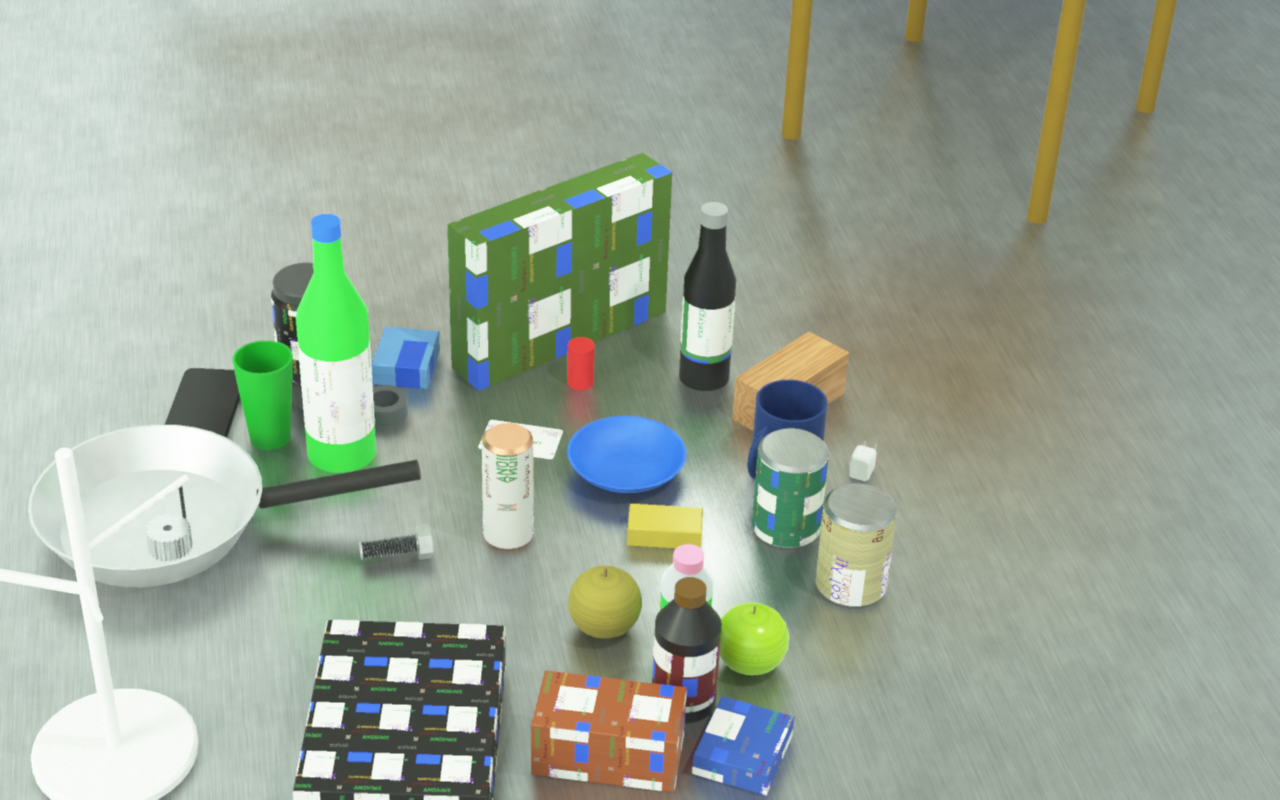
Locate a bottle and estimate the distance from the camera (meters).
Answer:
[689, 647], 1.899 meters

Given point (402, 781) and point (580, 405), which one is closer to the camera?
point (402, 781)

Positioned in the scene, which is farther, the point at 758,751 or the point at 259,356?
the point at 259,356

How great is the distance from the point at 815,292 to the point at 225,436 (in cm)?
76.3

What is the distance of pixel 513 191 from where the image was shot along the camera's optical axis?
2.74 m

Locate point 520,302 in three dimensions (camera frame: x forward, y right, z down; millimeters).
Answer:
(2348, -138, -112)

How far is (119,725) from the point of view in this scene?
6.279 feet

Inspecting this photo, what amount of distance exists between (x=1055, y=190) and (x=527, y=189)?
72.2 centimetres

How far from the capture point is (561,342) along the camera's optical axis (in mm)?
2426

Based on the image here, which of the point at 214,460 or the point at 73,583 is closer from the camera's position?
the point at 73,583

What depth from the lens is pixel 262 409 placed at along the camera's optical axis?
7.337 feet

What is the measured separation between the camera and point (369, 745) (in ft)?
6.05

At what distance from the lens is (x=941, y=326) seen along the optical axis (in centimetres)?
251.6

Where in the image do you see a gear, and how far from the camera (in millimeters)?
[168, 537], 1821 millimeters

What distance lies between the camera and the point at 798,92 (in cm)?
283.6

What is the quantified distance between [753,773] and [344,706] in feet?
1.25

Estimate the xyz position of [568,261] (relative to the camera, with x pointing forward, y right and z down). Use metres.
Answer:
(2.364, -0.083, -0.161)

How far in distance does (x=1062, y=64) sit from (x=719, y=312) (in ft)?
1.98

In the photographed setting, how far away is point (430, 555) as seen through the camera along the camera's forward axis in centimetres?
213.1
